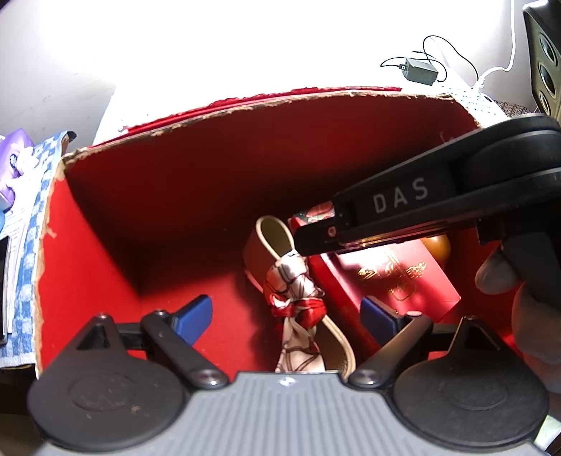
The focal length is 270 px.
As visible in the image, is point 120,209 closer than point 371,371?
No

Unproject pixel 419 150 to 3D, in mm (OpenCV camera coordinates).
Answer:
(132, -75, 224)

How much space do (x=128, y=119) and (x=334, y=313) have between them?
402mm

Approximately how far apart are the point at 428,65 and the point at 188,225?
1.781 ft

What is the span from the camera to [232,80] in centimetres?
39.8

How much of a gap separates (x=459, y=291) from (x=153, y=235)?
0.951 ft

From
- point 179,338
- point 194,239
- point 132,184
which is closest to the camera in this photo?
point 179,338

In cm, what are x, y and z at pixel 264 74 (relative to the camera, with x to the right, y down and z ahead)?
(-2.9, -26.4, 40.8)

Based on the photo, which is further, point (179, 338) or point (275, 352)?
point (275, 352)

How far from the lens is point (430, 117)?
187 mm

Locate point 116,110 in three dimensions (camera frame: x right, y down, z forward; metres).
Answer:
(-0.285, -0.205, 0.369)

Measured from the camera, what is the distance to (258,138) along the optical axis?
16.7 cm

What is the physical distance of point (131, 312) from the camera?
0.185m

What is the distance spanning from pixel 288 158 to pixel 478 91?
477 millimetres

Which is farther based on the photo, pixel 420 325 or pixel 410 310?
pixel 410 310

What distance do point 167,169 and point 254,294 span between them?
0.398 feet

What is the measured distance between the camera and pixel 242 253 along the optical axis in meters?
0.219

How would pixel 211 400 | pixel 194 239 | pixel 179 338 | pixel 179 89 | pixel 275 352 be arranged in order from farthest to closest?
pixel 179 89 > pixel 194 239 > pixel 275 352 > pixel 179 338 > pixel 211 400

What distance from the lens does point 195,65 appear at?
433mm

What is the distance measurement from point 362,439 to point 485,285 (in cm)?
8.0

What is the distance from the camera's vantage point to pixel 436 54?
0.536 metres

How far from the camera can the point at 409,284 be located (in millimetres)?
178

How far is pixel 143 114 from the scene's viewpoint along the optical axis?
0.354m
